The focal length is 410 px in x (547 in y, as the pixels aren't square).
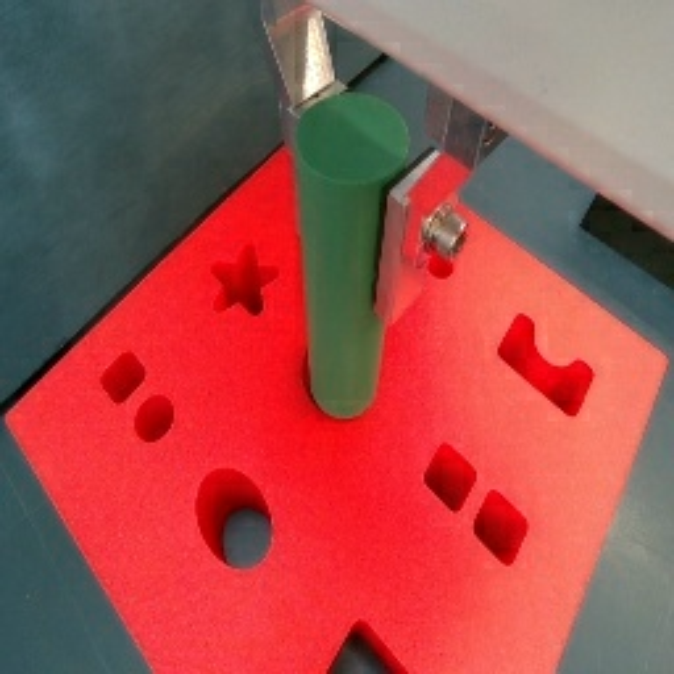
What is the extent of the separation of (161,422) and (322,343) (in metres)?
0.100

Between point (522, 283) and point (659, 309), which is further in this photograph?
point (659, 309)

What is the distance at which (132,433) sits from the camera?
188 mm

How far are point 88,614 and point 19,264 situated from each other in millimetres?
155

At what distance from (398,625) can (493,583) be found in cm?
4.0

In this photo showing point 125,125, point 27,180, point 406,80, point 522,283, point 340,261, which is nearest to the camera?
point 340,261

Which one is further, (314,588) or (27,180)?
(27,180)

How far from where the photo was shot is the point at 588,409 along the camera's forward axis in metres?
0.192

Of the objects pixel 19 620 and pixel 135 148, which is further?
pixel 135 148

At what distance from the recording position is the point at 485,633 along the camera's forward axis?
0.155 m

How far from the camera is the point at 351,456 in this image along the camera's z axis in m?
0.183

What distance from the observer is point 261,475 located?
0.592 ft

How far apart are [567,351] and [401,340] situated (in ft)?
0.271

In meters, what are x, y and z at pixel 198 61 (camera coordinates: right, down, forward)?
(-0.093, -0.149, 0.291)

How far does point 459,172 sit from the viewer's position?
4.21 inches

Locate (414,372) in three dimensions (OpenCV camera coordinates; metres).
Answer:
(0.041, 0.012, 0.200)

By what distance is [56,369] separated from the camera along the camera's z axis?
201 millimetres

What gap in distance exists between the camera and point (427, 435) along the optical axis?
0.187m

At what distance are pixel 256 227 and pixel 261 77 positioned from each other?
13.3 centimetres

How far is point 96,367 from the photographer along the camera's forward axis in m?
0.202

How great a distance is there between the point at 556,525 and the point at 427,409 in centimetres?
6.3

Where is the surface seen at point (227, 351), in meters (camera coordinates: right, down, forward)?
(-0.050, 0.004, 0.205)

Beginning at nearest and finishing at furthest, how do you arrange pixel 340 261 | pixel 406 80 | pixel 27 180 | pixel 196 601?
pixel 340 261 < pixel 196 601 < pixel 27 180 < pixel 406 80
